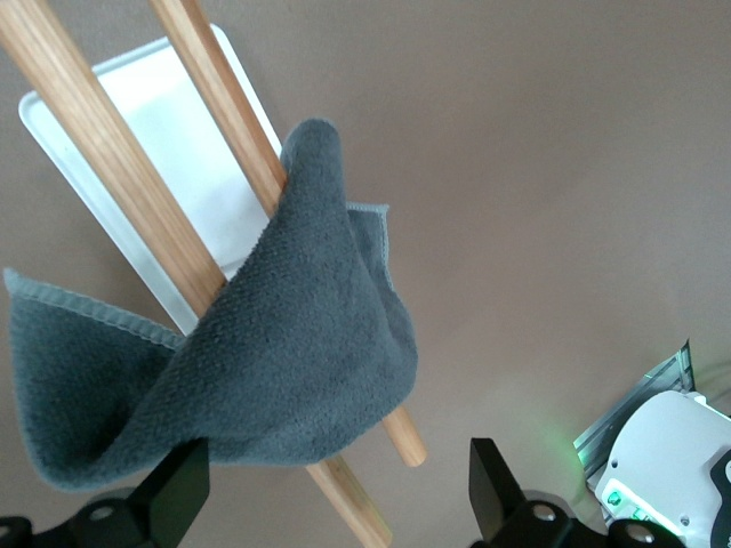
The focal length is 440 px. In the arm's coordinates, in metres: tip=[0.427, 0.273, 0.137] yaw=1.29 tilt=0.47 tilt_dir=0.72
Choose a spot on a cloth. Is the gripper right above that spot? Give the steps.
Cloth: at (263, 377)
Spot straight below the gripper: (330, 426)
Gap right in the image ≈ -0.025 m
Gap up in the image ≈ 0.035 m
Image right, in the arm's axes = (cos(yaw), sin(yaw)) = (cos(1.29), sin(1.29)) = (0.277, 0.961)
Image up, in the arm's axes = (-sin(yaw), cos(yaw)) = (-0.961, 0.277)
Move = gap right × image right + gap up × image up = -0.025 × (0.277, 0.961) + 0.035 × (-0.961, 0.277) = (-0.041, -0.014) m
New position = tip + move = (0.427, 0.273) + (-0.041, -0.014) = (0.386, 0.259) m
Distance to move = √((-0.041)² + (-0.014)²) = 0.043 m
Lined up (within 0.02 m)? 0.043 ≥ 0.02, so no
